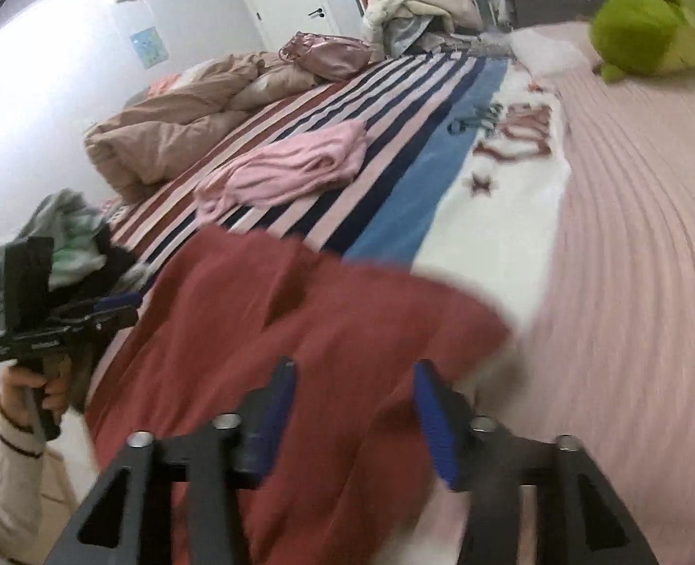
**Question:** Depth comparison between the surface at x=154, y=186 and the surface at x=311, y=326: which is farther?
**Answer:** The surface at x=154, y=186

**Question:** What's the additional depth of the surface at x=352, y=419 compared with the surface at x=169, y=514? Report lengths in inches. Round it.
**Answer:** 4in

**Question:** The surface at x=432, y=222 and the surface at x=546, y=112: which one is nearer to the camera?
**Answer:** The surface at x=432, y=222

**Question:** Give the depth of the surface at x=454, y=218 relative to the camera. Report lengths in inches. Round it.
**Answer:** 10in

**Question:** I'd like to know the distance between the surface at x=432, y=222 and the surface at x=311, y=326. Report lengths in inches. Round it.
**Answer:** 6in

